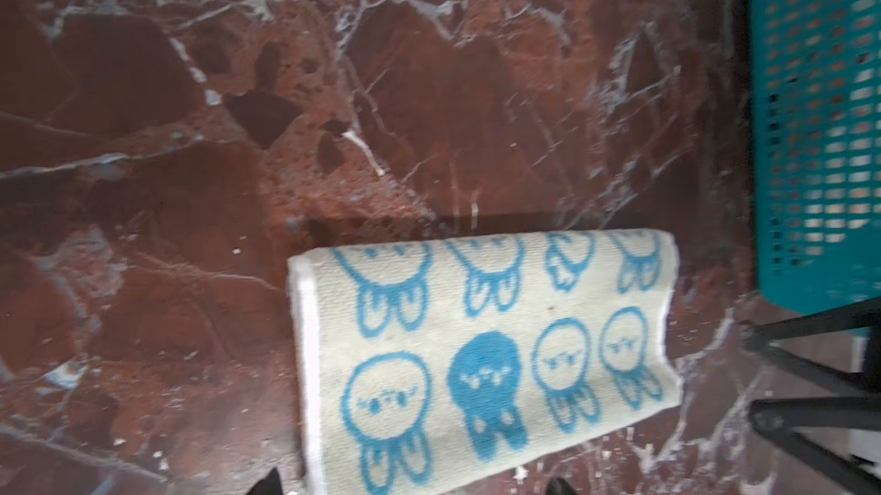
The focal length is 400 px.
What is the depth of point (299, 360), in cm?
19.0
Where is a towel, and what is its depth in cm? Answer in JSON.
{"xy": [479, 363], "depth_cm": 23.1}
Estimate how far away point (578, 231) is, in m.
0.256
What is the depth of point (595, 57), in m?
0.265
